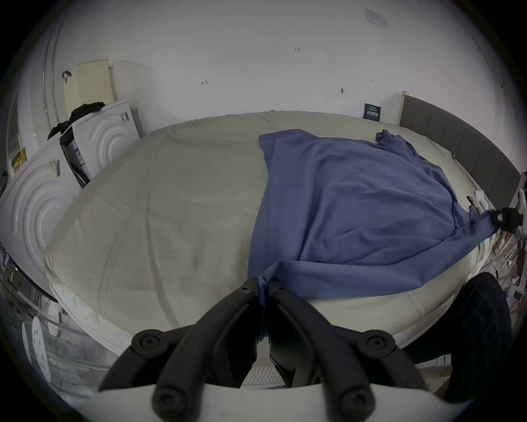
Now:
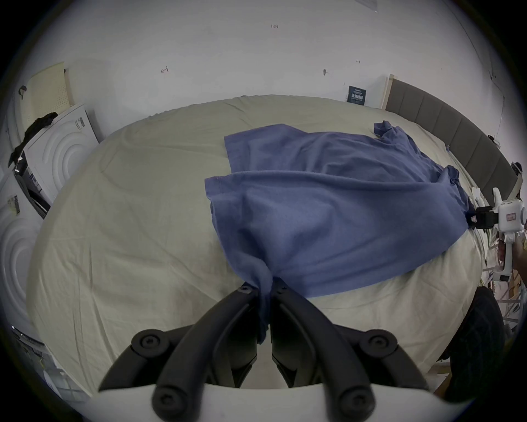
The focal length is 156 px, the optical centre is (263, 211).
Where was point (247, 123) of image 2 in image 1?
[274, 129]
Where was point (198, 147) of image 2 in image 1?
[238, 141]
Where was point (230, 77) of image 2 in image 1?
[260, 93]
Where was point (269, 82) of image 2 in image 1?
[293, 99]
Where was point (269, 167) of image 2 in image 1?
[287, 152]
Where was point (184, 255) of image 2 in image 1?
[230, 189]
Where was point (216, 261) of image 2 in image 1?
[250, 191]
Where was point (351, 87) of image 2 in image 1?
[366, 105]
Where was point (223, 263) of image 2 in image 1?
[255, 192]
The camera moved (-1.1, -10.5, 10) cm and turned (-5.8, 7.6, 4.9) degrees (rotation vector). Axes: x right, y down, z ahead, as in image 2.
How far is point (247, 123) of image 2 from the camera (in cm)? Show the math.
Same point in image 1: (274, 129)
Lens distortion: too large to triangulate
Depth ≈ 37.2 cm
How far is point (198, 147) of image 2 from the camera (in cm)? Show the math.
Same point in image 1: (238, 141)
Lens distortion: too large to triangulate
Depth ≈ 28.9 cm
